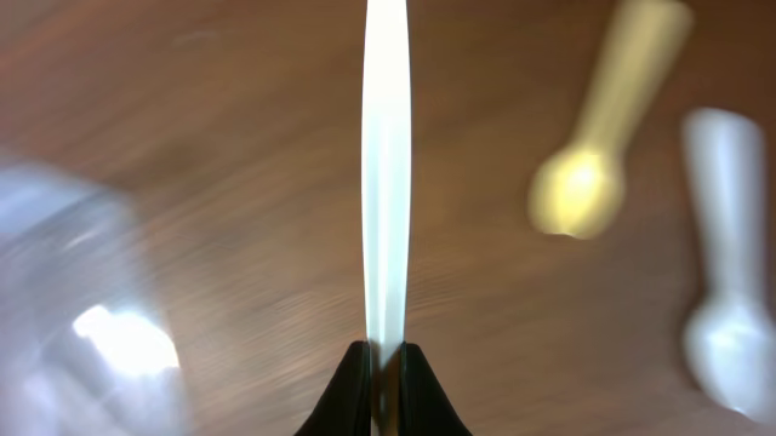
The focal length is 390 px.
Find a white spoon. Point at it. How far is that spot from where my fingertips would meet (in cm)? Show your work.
Where the fingertips would meet: at (383, 361), depth ≈ 9.5 cm
White spoon: at (731, 333), depth ≈ 20.7 cm
Forward = object depth - fingertip depth = 20.7 - 9.5 = 11.2 cm
Right of the fingertips ≈ 18.5 cm
Down from the fingertips ≈ 2.7 cm
Distance = √(forward² + right² + down²) = √(11.2² + 18.5² + 2.7²) = 21.8 cm
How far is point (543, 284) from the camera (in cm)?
23.2
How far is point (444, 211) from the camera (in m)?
0.25
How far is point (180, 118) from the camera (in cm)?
31.0
